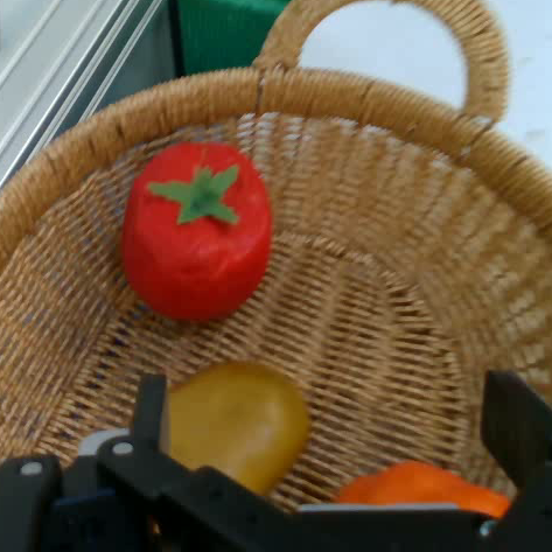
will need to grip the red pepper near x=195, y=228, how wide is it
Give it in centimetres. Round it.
Something like 6 centimetres.
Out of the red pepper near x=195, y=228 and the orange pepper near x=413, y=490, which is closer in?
Going with the orange pepper.
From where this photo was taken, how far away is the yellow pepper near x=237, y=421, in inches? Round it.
The depth is 10 inches.
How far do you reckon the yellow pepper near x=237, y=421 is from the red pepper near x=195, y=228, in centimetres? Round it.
About 8 centimetres.
